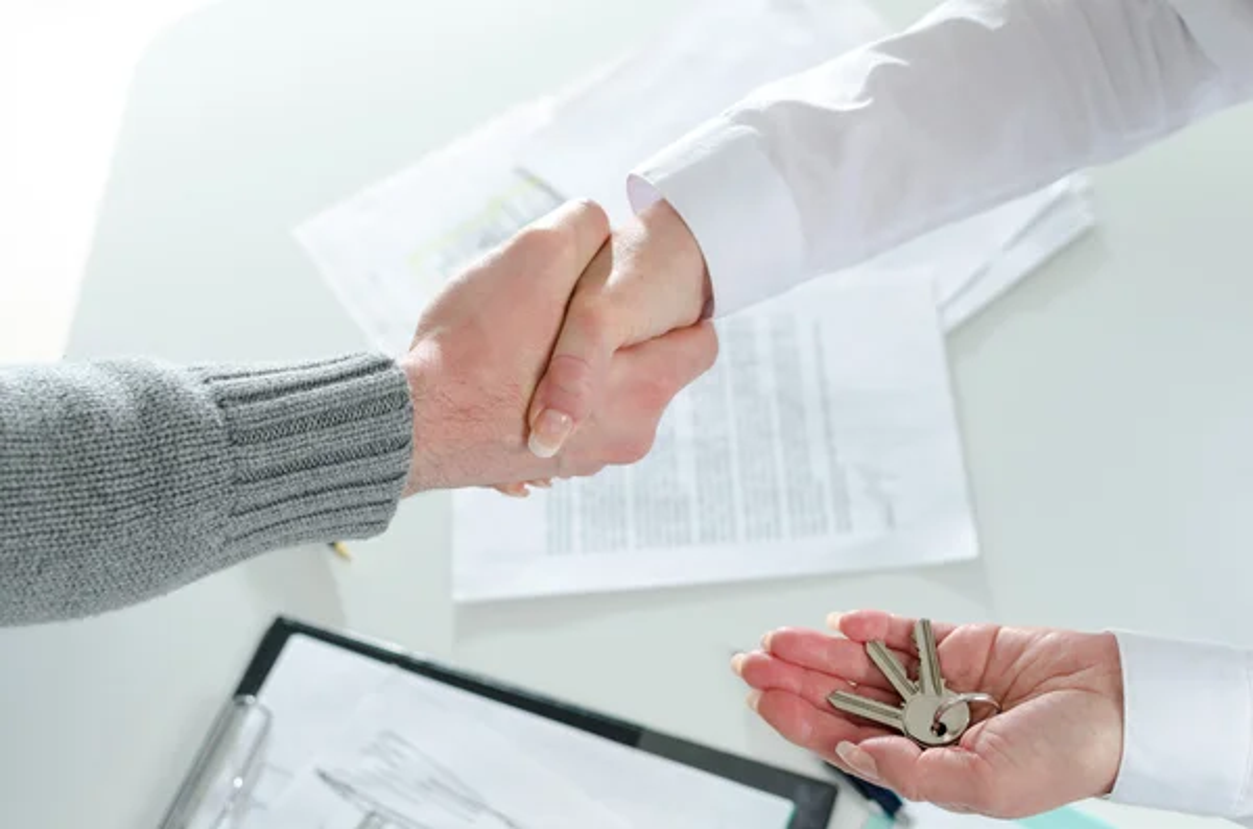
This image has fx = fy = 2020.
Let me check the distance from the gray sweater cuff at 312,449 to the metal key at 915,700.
12.3in
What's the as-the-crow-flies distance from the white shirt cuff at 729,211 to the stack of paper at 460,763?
12.3in
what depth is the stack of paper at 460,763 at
39.8in
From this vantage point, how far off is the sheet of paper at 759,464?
43.5in
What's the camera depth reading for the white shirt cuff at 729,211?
41.4in
